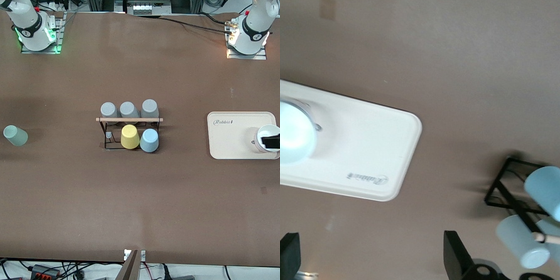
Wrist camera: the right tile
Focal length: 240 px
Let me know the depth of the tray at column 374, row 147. I'd estimate 0.505 metres.
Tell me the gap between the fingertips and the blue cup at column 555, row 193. 0.399 metres in a straight line.
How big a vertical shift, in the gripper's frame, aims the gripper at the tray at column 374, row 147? You need 0.024 metres up.
